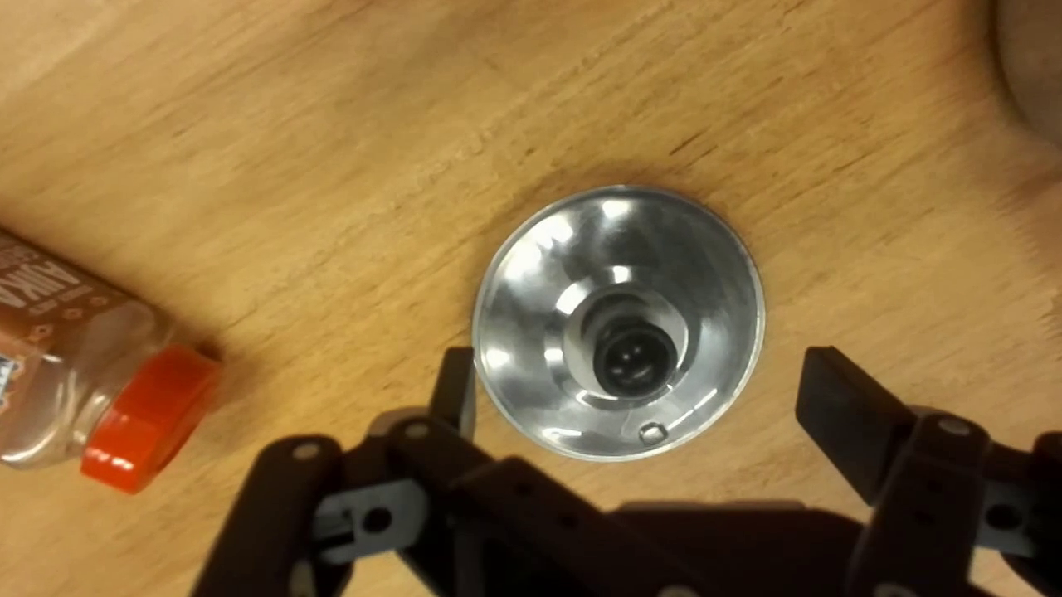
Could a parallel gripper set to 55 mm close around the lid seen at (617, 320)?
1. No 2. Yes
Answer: 1
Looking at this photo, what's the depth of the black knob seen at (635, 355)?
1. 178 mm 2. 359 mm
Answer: 1
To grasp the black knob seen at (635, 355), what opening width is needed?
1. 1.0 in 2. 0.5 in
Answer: 1
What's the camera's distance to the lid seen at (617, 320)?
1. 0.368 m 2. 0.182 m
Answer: 2
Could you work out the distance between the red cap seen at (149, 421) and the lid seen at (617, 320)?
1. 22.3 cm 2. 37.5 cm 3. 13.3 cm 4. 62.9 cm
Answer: 3
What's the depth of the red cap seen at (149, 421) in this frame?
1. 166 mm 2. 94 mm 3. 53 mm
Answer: 1
